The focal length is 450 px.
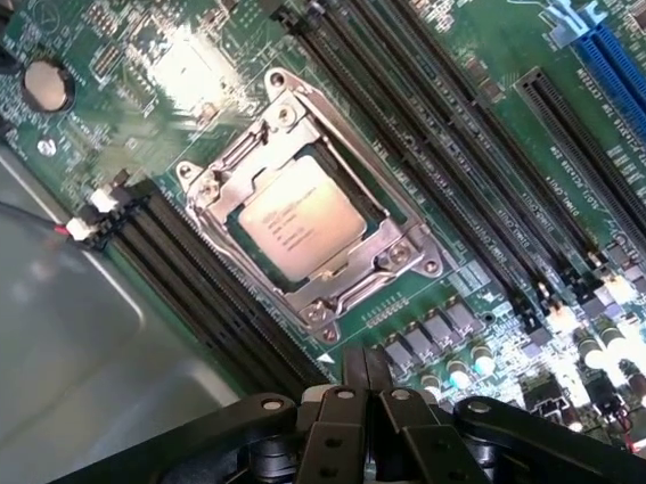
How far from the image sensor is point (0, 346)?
16.0 cm

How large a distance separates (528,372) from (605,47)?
0.127 m

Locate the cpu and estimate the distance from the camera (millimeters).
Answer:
(295, 221), 182 millimeters

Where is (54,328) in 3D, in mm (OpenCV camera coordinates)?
(-108, 35, 179)

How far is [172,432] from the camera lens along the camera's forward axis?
92mm

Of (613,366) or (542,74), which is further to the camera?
(613,366)

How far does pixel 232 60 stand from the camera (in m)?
0.174

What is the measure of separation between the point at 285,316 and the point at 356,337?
3.4 cm

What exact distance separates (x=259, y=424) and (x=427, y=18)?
13.9 centimetres

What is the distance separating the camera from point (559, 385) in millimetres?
186

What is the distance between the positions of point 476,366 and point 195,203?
138 millimetres

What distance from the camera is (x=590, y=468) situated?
0.079 metres

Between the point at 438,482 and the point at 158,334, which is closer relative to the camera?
the point at 438,482

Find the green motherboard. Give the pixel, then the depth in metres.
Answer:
[465,133], 0.160 metres

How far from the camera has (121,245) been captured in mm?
210

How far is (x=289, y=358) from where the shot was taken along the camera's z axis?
0.211 m

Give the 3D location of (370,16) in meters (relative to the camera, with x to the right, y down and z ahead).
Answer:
(0.017, -0.079, 0.155)

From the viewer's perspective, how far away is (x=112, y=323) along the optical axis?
7.92 inches

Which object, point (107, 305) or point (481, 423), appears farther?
point (107, 305)
